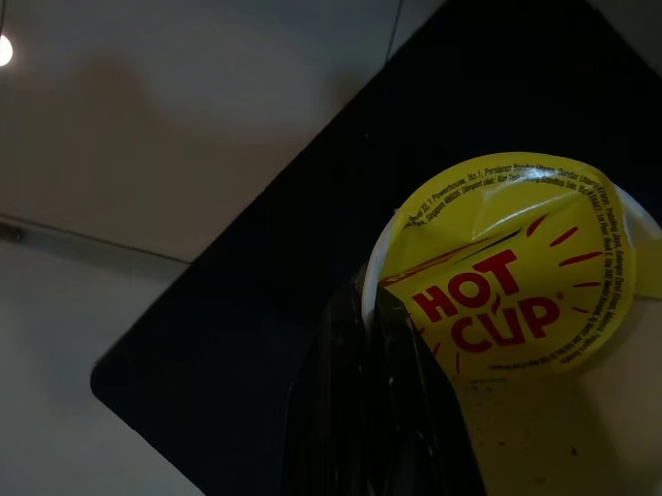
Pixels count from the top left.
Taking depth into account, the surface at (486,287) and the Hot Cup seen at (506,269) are 0.008 meters apart.
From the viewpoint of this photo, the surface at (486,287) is 0.127 meters away.
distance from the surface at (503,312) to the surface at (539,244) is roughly 0.026 meters
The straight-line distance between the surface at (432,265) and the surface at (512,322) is 0.034 meters.
